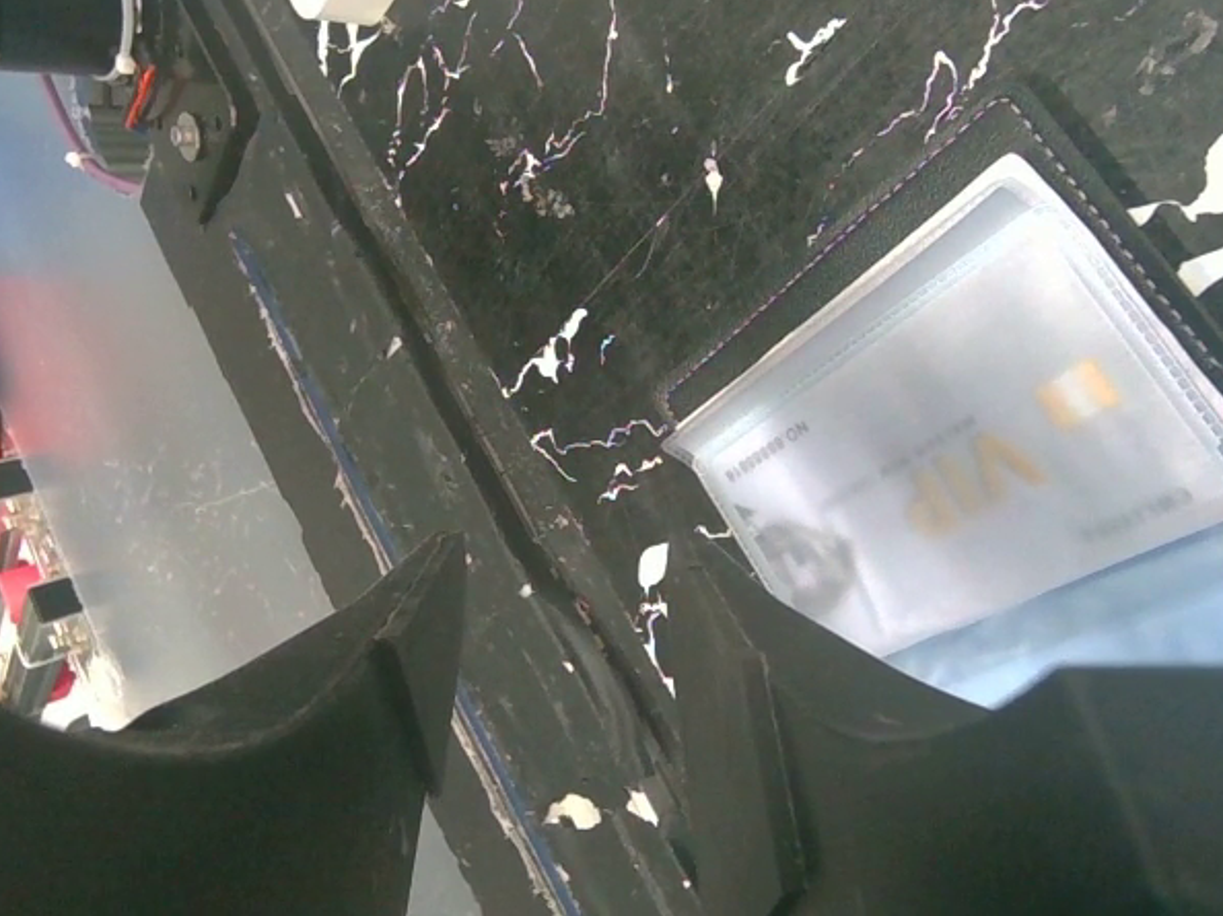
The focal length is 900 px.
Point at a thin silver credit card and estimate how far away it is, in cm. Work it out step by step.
Position in the image: (964, 445)
Edge pixels: (847, 291), (1053, 587)
Span in the image = √((1053 − 847)² + (587 − 291)²) = 361 px
Actual span ≈ 6.4 cm
Depth = focal length × actual span / span in the image = 900 × 6.4 / 361 = 16.0 cm
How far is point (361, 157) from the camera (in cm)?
29.9
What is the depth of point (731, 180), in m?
0.20
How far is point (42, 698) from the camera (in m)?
0.79
